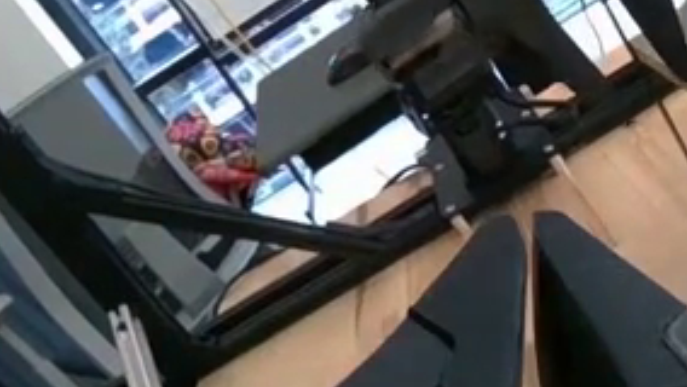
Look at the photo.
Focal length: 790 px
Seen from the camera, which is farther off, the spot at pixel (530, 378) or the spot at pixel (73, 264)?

the spot at pixel (73, 264)

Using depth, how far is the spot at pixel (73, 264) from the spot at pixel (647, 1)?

about 61.0cm

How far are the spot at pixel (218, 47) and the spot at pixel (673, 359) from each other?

about 354.7cm

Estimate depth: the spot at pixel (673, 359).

about 6.4cm

